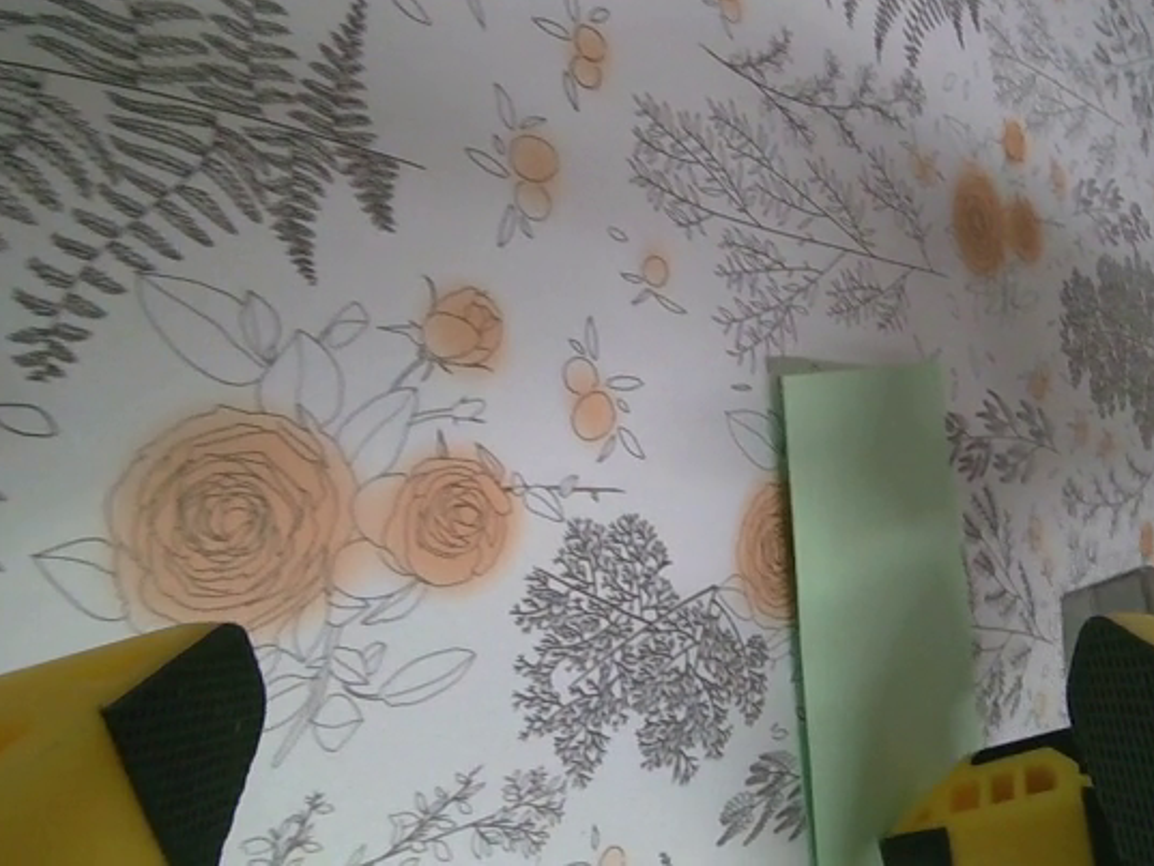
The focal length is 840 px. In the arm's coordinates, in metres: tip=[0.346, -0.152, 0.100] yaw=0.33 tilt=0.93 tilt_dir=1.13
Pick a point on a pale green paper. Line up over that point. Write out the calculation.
Pale green paper: pixel (877, 521)
Going straight down, the gripper lands at: (352, 593)
Error right in the image ≈ 0.171 m
Error up in the image ≈ 0.007 m
Image right, in the arm's axes = (cos(yaw), sin(yaw)) = (cos(0.33), sin(0.33)) = (0.946, 0.324)
Image up, in the arm's axes = (-sin(yaw), cos(yaw)) = (-0.324, 0.946)
Move = error right × image right + error up × image up = 0.171 × (0.946, 0.324) + 0.007 × (-0.324, 0.946) = (0.159, 0.062) m
Target = tip + move = (0.346, -0.152) + (0.159, 0.062) = (0.505, -0.090) m
Length of the move = √(0.159² + 0.062²) = 0.171 m
Lined up before moving (within 0.02 m)? 0.171 ≥ 0.02, so no
